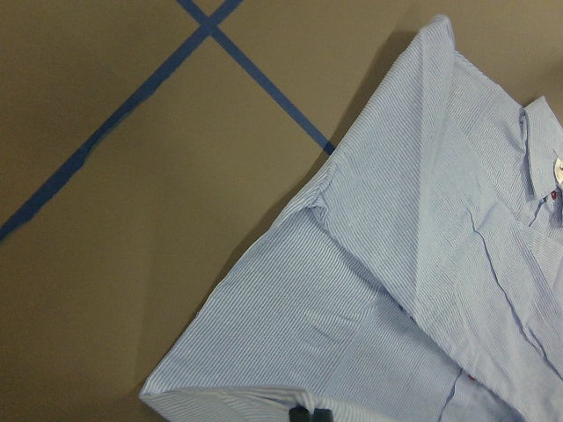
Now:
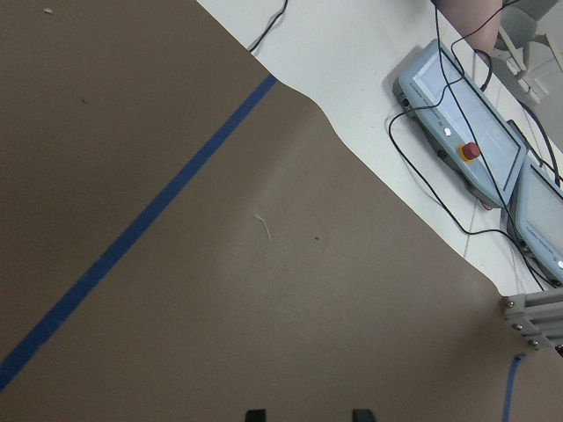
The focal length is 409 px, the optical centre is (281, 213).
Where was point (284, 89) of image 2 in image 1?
out of view
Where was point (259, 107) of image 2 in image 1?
out of view
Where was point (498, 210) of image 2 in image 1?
out of view
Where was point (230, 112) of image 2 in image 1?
out of view
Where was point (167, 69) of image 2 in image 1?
out of view
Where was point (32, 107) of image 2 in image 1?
out of view
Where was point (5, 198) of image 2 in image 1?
out of view
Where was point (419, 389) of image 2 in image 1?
[511, 81]
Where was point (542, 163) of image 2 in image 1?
out of view
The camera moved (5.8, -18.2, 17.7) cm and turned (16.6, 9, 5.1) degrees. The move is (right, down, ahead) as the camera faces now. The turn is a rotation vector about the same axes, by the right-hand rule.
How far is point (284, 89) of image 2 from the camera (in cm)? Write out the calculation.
Match in image 1: out of view, so can't triangulate
Depth ≈ 39.8 cm
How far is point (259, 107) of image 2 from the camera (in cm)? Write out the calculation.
Match in image 1: out of view, so can't triangulate
Depth ≈ 37.3 cm
